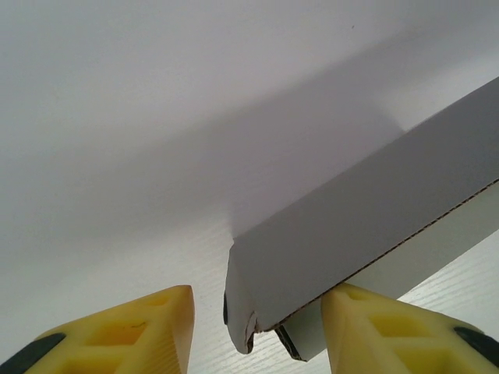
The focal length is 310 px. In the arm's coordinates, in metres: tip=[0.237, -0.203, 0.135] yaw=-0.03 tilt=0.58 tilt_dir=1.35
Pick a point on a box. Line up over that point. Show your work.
Box: at (401, 202)
Spot straight below the gripper: (253, 300)
Offset right in the image ≈ 0.048 m
Offset up in the image ≈ 0.030 m
Image right, in the arm's axes = (cos(yaw), sin(yaw)) = (cos(-0.03), sin(-0.03)) = (1.000, -0.030)
Image up, in the arm's axes = (-sin(yaw), cos(yaw)) = (0.030, 1.000)
Move = offset right × image right + offset up × image up = 0.048 × (1.000, -0.030) + 0.030 × (0.030, 1.000) = (0.049, 0.029) m
New position = tip + move = (0.237, -0.203) + (0.049, 0.029) = (0.286, -0.174) m
Distance to move = √(0.049² + 0.029²) = 0.057 m
Lined up before moving (within 0.02 m)? 0.057 ≥ 0.02, so no
